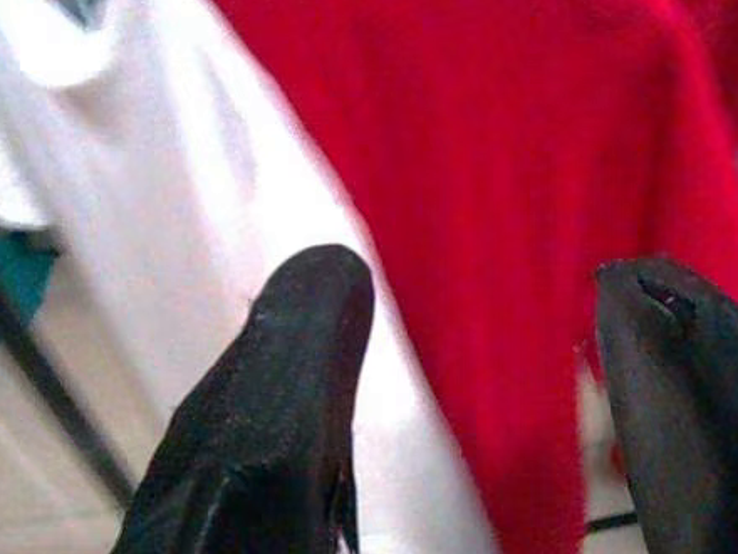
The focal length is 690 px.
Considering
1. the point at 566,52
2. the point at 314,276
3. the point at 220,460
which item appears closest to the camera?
the point at 220,460

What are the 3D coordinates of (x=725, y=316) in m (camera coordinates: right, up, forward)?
(0.039, -0.004, 0.072)

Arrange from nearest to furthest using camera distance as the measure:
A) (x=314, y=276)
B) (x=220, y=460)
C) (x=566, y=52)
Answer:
(x=220, y=460) < (x=314, y=276) < (x=566, y=52)

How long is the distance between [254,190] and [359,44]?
77 mm

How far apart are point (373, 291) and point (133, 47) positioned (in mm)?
232

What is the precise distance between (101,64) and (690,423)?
303mm

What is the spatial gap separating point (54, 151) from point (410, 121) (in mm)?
232

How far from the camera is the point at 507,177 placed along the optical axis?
0.272 m

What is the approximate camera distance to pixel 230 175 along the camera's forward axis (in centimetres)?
28.9

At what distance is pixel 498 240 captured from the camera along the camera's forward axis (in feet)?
0.957

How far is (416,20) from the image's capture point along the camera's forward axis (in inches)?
10.42

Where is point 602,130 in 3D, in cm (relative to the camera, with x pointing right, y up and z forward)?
(8.3, 5.2, 23.5)

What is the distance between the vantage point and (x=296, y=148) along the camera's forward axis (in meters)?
0.267

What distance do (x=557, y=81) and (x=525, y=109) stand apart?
1.8 centimetres

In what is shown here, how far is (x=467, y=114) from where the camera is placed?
10.60 inches

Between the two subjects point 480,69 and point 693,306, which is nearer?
point 693,306

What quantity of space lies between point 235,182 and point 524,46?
0.425ft

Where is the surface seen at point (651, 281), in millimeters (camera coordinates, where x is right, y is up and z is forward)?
(34, -1, 80)

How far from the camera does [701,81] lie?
205 millimetres

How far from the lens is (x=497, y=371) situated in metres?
0.338

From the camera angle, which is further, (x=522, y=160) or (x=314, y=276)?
(x=522, y=160)

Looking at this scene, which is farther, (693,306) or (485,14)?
(485,14)

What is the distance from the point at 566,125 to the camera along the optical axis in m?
0.243
